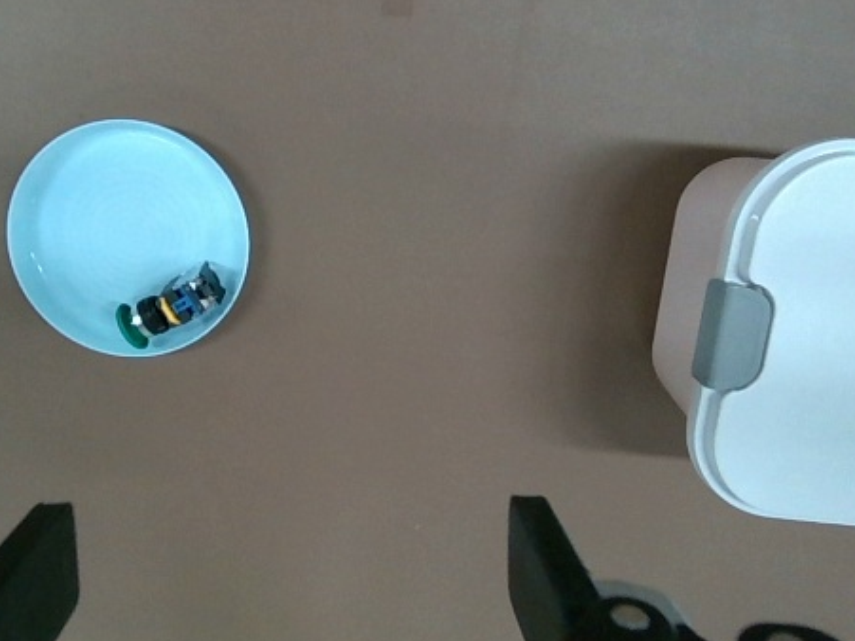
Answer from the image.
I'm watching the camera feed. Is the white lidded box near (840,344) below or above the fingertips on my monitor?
In the picture, the white lidded box near (840,344) is above the fingertips.
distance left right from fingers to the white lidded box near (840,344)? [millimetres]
I'd say 295mm right.
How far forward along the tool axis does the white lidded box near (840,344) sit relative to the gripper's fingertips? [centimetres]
25.2cm more.
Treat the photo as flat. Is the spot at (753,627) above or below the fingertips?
The spot at (753,627) appears below the fingertips in the photo.
